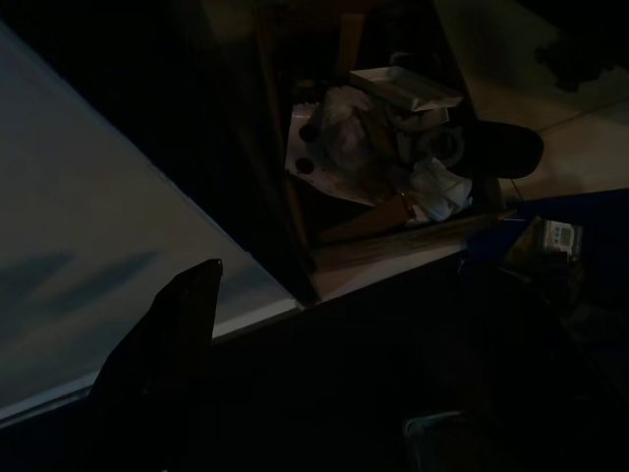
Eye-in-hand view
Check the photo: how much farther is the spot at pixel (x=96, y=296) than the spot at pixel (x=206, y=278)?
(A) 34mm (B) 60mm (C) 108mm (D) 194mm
(D) 194mm
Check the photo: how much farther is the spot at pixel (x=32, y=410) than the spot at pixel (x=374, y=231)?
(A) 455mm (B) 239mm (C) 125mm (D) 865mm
(C) 125mm
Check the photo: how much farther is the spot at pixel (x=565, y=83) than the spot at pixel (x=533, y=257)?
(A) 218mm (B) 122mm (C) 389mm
(B) 122mm
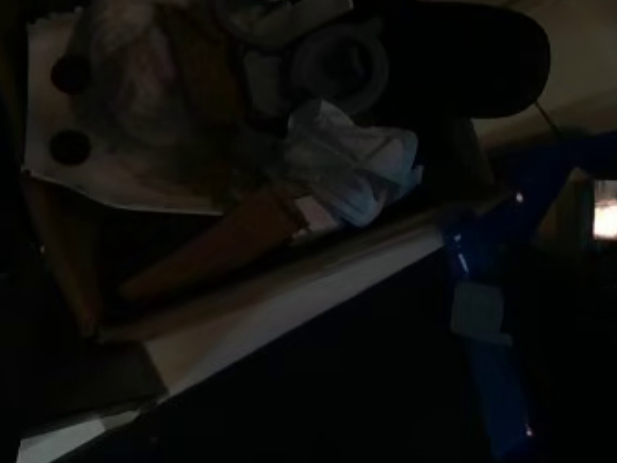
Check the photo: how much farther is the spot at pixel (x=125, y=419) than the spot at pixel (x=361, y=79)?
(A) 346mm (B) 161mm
(B) 161mm
